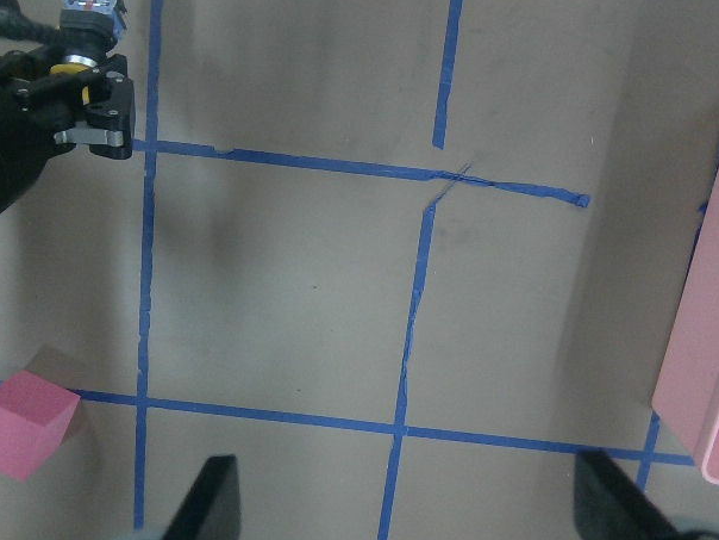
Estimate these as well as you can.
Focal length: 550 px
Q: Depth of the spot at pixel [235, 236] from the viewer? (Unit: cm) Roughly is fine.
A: about 48 cm
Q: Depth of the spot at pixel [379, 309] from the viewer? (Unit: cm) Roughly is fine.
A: about 49 cm
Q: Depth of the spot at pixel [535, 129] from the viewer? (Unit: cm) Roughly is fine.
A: about 46 cm
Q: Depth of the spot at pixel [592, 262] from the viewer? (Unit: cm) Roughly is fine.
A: about 48 cm
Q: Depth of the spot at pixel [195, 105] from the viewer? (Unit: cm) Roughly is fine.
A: about 46 cm
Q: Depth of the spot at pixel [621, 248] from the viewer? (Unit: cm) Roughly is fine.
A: about 48 cm
